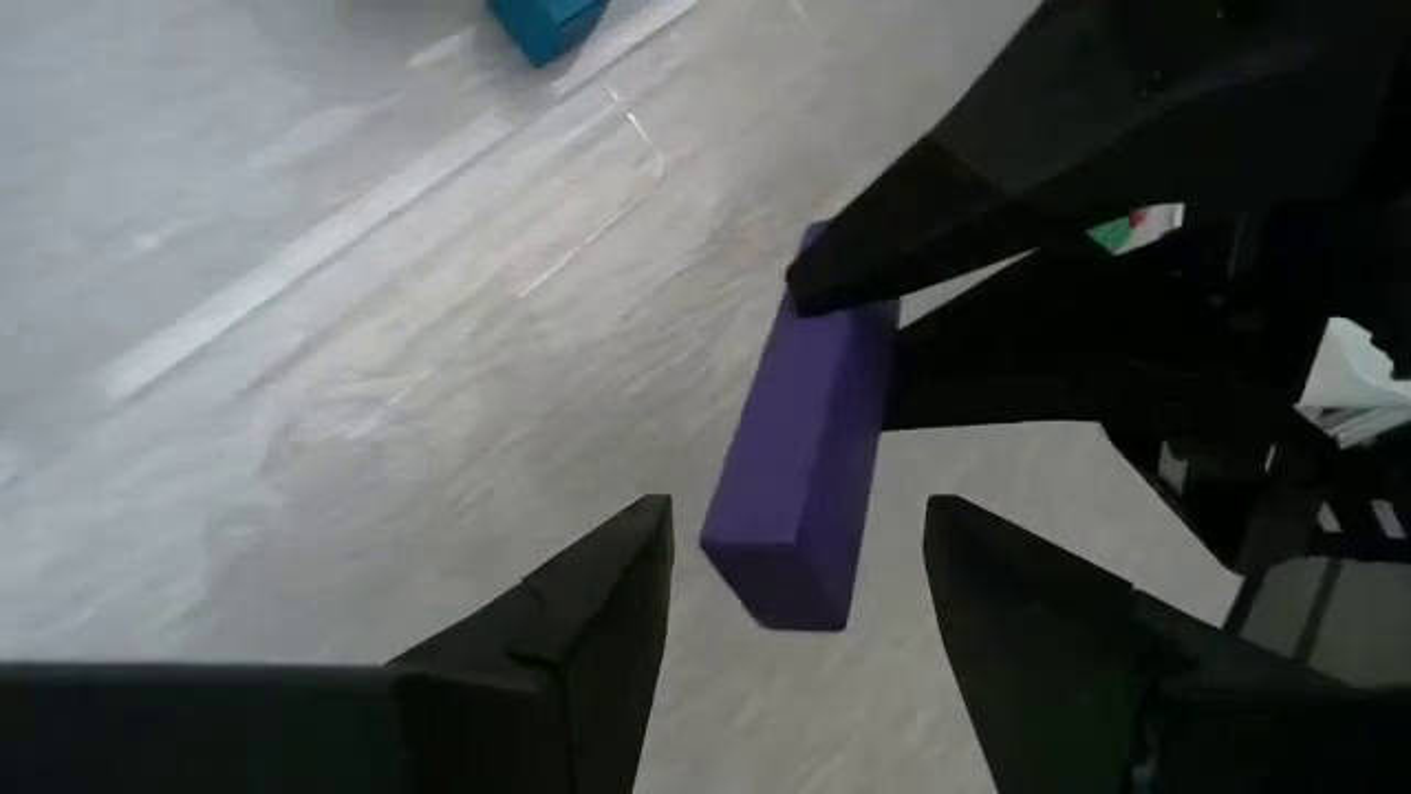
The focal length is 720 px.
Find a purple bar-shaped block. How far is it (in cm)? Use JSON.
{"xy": [805, 464], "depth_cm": 9.8}
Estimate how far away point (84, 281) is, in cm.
20.4
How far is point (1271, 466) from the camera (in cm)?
15.0
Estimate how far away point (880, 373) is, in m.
0.128
